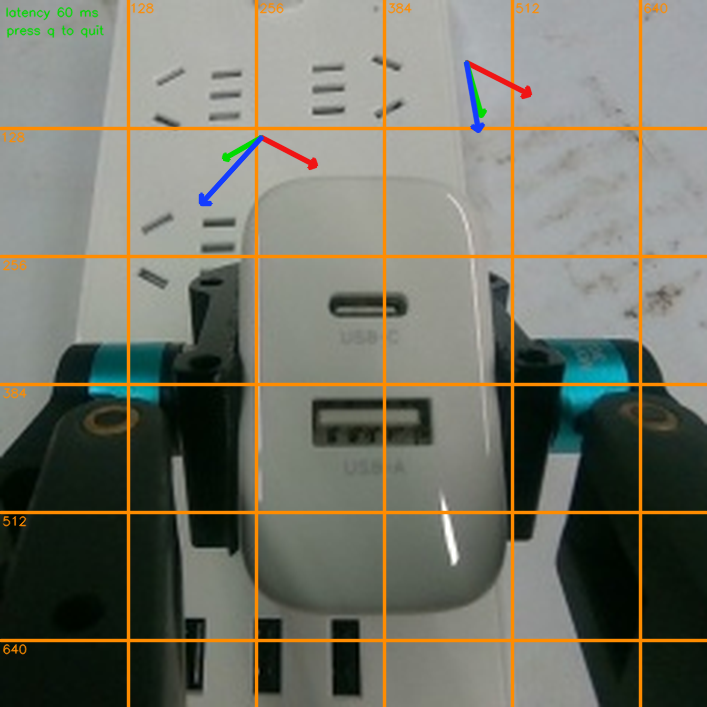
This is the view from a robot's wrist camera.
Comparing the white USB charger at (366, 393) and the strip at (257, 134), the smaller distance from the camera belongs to the white USB charger.
